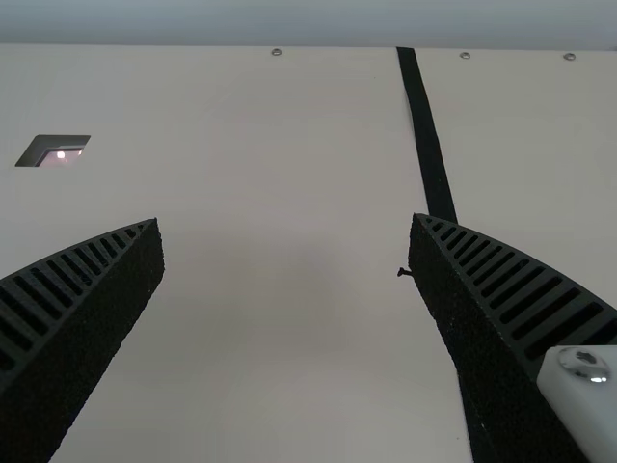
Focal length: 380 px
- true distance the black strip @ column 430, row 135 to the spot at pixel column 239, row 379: 31.3cm
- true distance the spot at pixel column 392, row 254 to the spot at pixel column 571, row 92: 34.5cm
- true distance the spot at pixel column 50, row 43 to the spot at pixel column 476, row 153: 63.7cm
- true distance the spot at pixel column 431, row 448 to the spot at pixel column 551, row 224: 22.7cm
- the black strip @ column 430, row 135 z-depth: 41.2cm
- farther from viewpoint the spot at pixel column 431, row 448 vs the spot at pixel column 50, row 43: the spot at pixel column 50, row 43
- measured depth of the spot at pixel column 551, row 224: 34.0cm
